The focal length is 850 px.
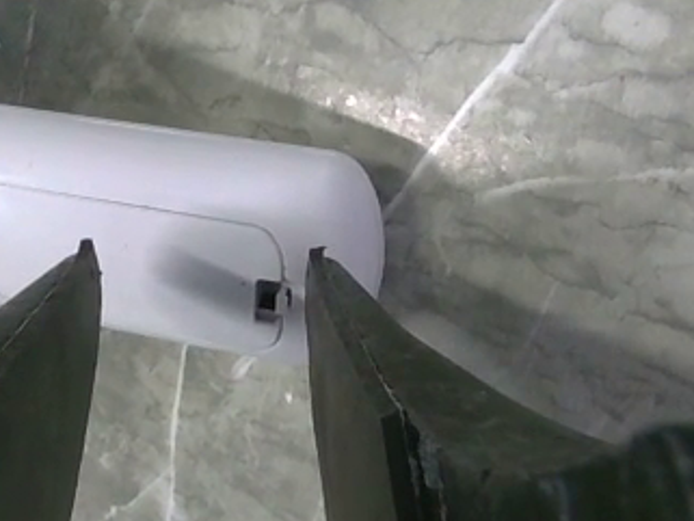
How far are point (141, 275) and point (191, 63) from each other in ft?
0.194

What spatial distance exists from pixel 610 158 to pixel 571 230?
1.4cm

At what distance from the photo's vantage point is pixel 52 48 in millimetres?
218

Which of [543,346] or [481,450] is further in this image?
[543,346]

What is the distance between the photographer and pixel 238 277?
6.04 inches

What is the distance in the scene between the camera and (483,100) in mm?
154

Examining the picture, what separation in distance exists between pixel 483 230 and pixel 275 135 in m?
0.050

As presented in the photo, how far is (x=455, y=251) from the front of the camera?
0.164m

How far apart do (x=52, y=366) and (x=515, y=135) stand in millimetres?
88

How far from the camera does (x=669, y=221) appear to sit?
14.1 cm

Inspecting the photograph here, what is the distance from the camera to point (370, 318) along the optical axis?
0.114m

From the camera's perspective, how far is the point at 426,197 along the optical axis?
6.48 inches

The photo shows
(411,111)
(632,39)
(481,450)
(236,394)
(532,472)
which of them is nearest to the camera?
(532,472)

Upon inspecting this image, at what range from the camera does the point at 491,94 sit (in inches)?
6.02

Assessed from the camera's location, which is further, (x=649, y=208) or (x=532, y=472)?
(x=649, y=208)

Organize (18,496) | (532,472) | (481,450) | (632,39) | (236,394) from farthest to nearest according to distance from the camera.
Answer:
(236,394), (632,39), (18,496), (481,450), (532,472)

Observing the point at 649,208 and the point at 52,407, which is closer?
the point at 52,407

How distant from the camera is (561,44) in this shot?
144 millimetres

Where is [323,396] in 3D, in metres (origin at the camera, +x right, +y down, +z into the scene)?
(-0.004, 0.019, 0.122)

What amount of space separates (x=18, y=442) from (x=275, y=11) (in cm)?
11.2

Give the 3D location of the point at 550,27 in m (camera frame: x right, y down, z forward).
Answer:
(0.034, -0.039, 0.145)

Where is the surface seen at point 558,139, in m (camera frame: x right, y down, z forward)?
(0.035, -0.021, 0.148)

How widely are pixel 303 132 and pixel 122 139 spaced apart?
39 millimetres
